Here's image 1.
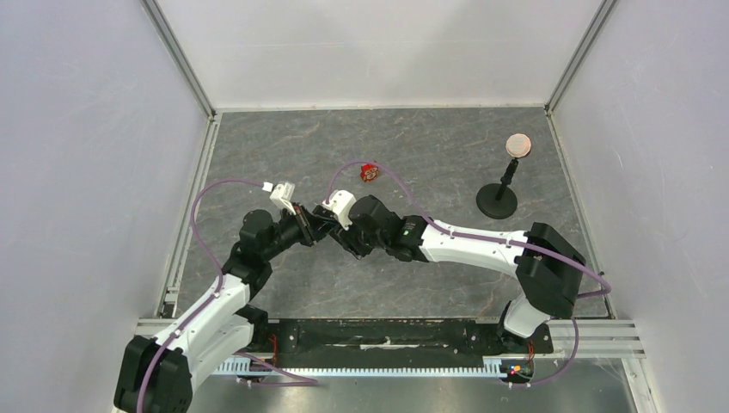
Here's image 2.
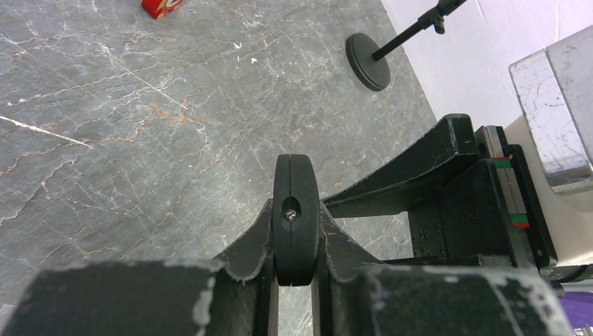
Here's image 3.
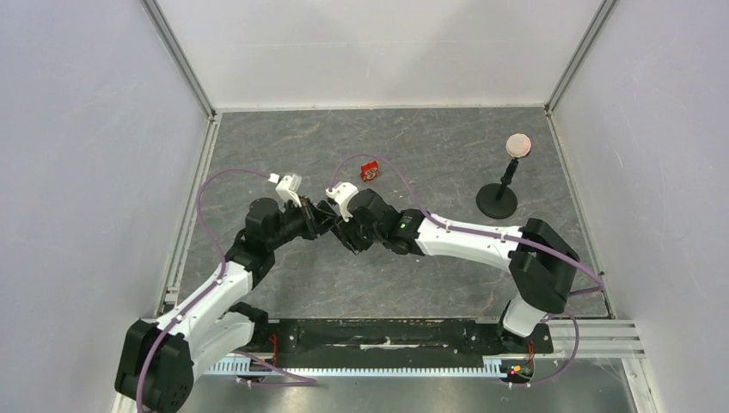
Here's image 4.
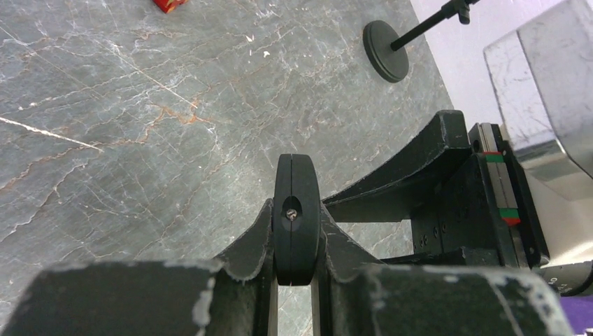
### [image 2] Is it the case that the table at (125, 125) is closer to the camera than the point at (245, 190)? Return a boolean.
True

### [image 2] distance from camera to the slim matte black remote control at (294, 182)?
About 8.6 centimetres from the camera.

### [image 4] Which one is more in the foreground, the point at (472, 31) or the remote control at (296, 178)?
Looks like the remote control at (296, 178).

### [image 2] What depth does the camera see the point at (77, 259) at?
19.9 centimetres.

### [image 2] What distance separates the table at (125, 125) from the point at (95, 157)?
Looks like 3.6 centimetres.

